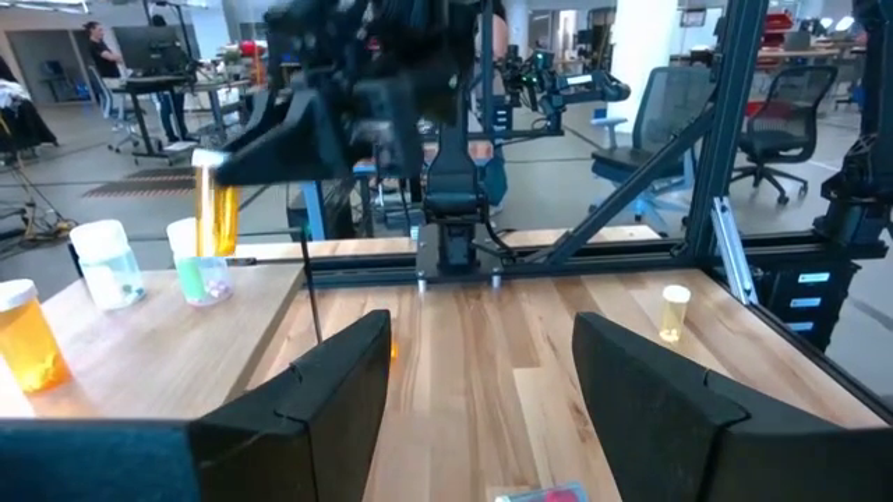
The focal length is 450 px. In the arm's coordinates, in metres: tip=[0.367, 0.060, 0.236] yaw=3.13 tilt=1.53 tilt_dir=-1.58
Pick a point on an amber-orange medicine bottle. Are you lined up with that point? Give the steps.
Amber-orange medicine bottle: at (215, 197)
Where the gripper would land if it went straight down: below the picture
Gap right in the picture: about -0.150 m
Gap up in the picture: about 0.166 m
Picture right, in the arm's axes = (cos(yaw), sin(yaw)) = (cos(3.13), sin(3.13)) = (-1.000, 0.012)
Picture up, in the arm's axes = (-sin(yaw), cos(yaw)) = (-0.012, -1.000)
Move = gap right * picture right + gap up * picture up = -0.150 * (-1.000, 0.012) + 0.166 * (-0.012, -1.000) = (0.148, -0.168) m
New position = tip + move = (0.367, 0.060) + (0.148, -0.168) = (0.515, -0.108) m
Distance to move = sqrt(0.148^2 + (-0.168)^2) = 0.224 m
Lined up (within 0.02 m)? 0.224 >= 0.02, so no
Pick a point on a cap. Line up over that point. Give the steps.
Cap: at (25, 294)
Where the gripper would land if it went straight down: below the picture
Gap right in the picture: about -0.248 m
Gap up in the picture: about 0.127 m
Picture right, in the arm's axes = (cos(yaw), sin(yaw)) = (cos(3.13), sin(3.13)) = (-1.000, 0.012)
Picture up, in the arm's axes = (-sin(yaw), cos(yaw)) = (-0.012, -1.000)
Move = gap right * picture right + gap up * picture up = -0.248 * (-1.000, 0.012) + 0.127 * (-0.012, -1.000) = (0.246, -0.130) m
New position = tip + move = (0.367, 0.060) + (0.246, -0.130) = (0.613, -0.070) m
Distance to move = sqrt(0.246^2 + (-0.130)^2) = 0.278 m
Lined up before the move (within 0.02 m)? 0.278 >= 0.02, so no
